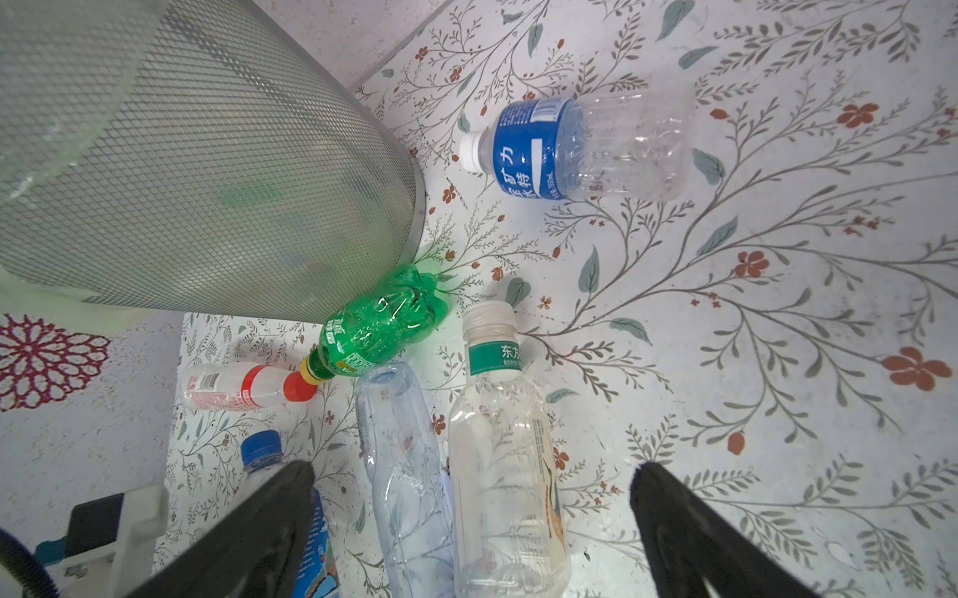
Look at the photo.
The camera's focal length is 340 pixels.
With 12 o'clock as straight ahead, which is closer to the direction of the red cap at 297,389 for a viewer at the camera looking where it looks: 3 o'clock or 9 o'clock?
=> 9 o'clock
If the camera pans right, will the red cap at 297,389 drift toward the middle of the frame?
=> No
